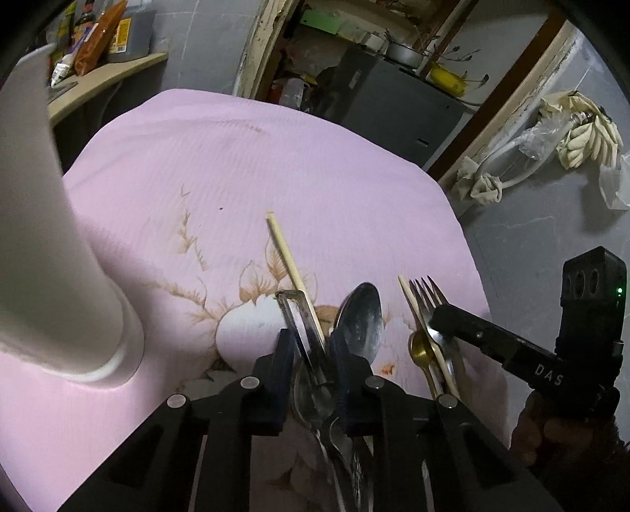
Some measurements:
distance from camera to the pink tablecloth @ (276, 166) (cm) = 19.2
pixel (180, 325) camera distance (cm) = 11.2
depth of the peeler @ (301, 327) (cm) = 13.2
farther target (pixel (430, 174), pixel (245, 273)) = pixel (430, 174)
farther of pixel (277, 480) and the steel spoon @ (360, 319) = steel spoon @ (360, 319)
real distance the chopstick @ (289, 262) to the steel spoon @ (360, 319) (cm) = 5.6
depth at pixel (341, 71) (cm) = 89.8
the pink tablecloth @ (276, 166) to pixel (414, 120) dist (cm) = 96.5
